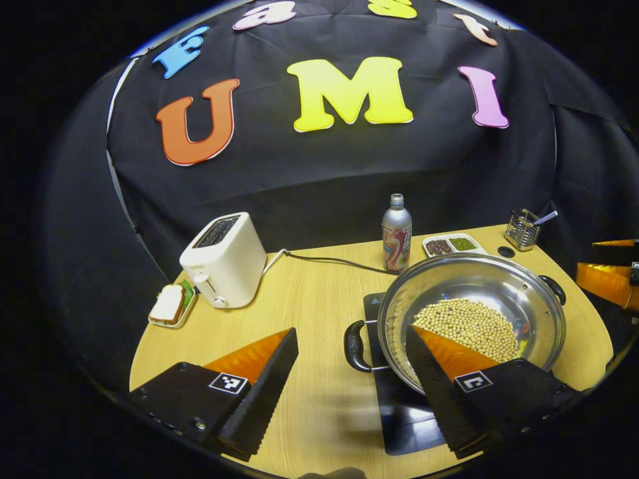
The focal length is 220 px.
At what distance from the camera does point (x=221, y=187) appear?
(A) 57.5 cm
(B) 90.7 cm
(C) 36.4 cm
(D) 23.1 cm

A

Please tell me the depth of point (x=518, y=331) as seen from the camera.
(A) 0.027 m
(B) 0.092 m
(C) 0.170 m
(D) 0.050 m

C

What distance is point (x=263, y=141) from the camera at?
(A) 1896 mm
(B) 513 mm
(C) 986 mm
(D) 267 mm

B

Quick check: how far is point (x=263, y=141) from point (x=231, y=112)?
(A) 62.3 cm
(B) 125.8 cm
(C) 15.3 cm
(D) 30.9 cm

C

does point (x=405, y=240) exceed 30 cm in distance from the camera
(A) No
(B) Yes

B

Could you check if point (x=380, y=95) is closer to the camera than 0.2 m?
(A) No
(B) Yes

A

